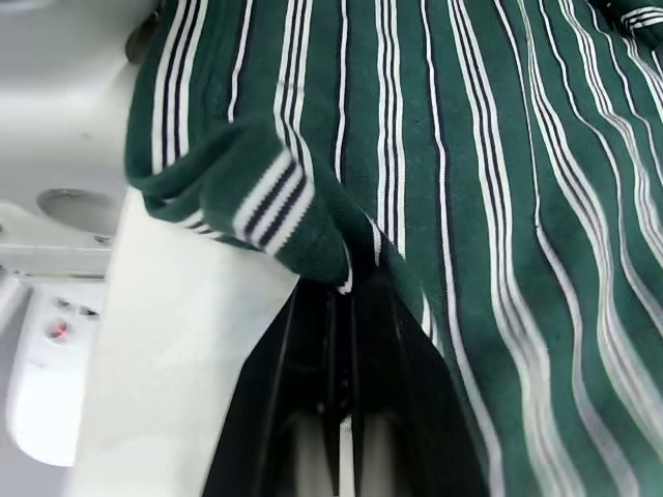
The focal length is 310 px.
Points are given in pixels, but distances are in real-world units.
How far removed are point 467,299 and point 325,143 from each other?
0.261 feet

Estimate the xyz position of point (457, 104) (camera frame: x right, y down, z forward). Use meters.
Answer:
(0.058, -0.075, 0.147)

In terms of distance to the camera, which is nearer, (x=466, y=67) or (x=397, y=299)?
(x=397, y=299)

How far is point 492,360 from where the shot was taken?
0.347 feet

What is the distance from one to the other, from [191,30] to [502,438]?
7.07 inches

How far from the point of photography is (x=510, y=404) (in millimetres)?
105

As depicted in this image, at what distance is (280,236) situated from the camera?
7.0 cm

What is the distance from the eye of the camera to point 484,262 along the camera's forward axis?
0.399 feet

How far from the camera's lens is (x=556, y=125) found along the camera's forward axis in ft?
0.516

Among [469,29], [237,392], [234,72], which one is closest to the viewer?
[237,392]

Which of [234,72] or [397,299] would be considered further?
[234,72]

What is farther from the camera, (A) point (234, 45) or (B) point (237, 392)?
(A) point (234, 45)

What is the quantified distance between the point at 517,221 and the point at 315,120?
93 mm

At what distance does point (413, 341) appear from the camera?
63mm

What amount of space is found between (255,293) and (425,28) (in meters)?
0.157

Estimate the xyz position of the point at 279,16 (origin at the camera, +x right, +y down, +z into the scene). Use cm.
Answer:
(-2.2, -10.5, 13.3)

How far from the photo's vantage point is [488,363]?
105 mm

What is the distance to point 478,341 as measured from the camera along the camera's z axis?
108 mm

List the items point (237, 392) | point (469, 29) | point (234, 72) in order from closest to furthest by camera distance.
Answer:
point (237, 392) → point (234, 72) → point (469, 29)

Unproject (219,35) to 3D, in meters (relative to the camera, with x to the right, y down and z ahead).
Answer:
(-0.043, -0.086, 0.119)

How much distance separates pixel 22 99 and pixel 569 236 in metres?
0.212

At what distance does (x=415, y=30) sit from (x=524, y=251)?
0.120 meters

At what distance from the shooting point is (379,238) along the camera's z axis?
0.089 m
